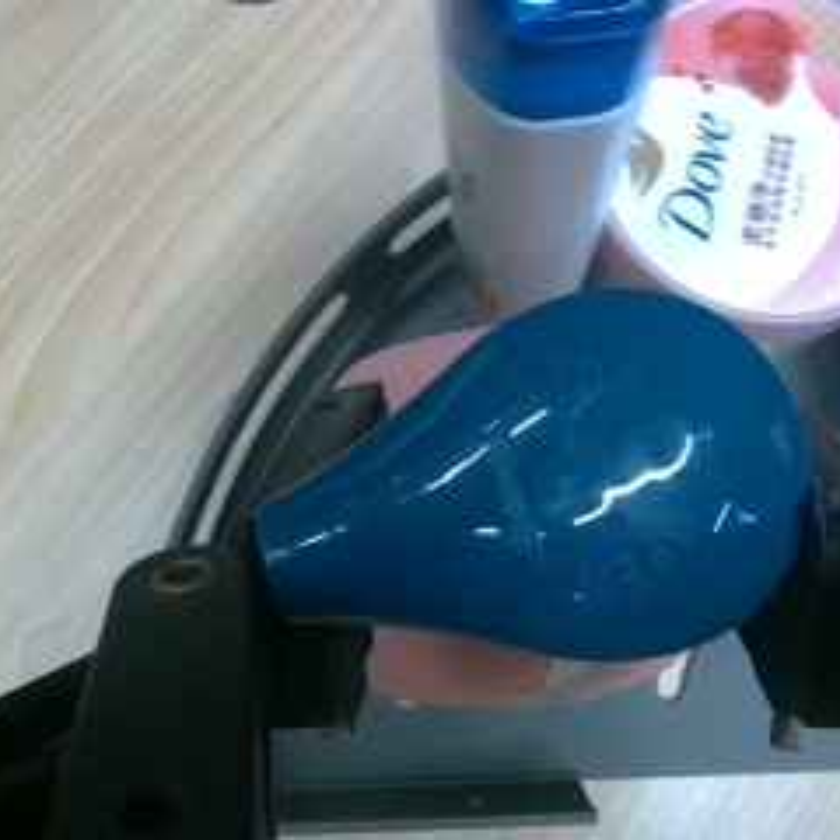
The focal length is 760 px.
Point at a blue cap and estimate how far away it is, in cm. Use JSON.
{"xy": [544, 54], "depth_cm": 10.1}
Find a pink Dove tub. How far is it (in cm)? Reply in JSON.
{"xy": [782, 201], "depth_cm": 19.0}
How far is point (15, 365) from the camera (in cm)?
26.1
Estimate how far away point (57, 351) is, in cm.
26.2
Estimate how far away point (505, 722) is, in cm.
23.6
